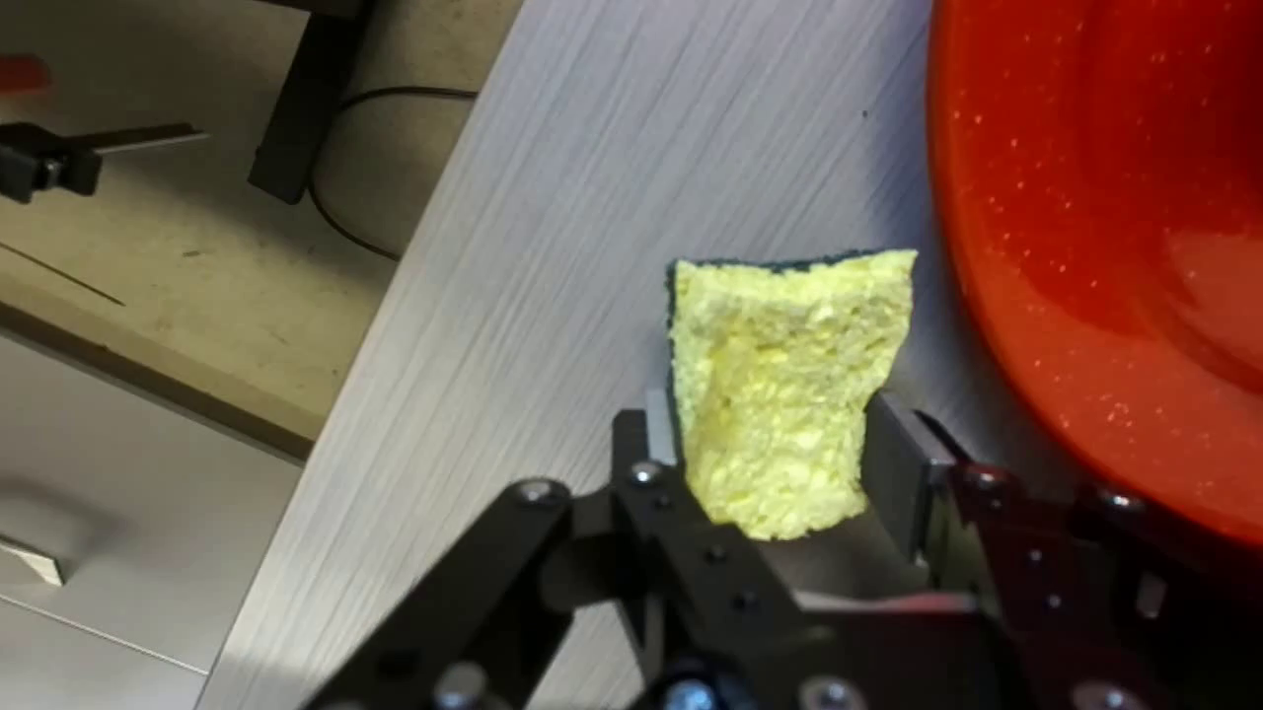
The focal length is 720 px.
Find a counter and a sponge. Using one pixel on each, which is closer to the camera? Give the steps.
Counter: pixel (553, 295), depth ≈ 18.0 cm
Sponge: pixel (800, 365), depth ≈ 15.7 cm
Comparison: 15.7 < 18.0
Closer: sponge
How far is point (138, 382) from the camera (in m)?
1.133
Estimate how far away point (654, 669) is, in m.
0.110
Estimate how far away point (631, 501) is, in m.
0.120
